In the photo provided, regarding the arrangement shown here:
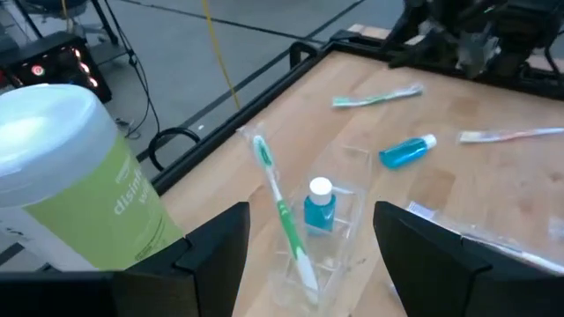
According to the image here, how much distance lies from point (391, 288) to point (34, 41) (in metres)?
2.599

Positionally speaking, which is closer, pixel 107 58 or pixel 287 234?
pixel 287 234

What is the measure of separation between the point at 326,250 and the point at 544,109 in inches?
19.10

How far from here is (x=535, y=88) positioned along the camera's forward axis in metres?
0.527

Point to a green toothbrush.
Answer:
(281, 211)

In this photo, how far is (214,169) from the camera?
449 mm

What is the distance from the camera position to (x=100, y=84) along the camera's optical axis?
218.9 centimetres

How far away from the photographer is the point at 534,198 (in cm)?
37.4

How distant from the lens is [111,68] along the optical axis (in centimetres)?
261.9

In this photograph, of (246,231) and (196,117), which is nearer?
(246,231)

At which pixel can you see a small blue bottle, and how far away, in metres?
[319,205], 0.319 metres

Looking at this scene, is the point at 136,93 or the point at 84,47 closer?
the point at 84,47

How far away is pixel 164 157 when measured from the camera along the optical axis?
1634 millimetres

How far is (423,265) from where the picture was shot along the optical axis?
0.247 feet

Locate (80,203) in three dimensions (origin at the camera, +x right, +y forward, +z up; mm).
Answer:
(-147, 205, -31)

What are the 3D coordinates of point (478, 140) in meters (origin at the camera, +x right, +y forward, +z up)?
(0.312, 0.453, 0.034)

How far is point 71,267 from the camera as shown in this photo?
24.1 centimetres

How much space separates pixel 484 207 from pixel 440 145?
4.77 inches

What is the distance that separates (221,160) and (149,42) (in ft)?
10.158
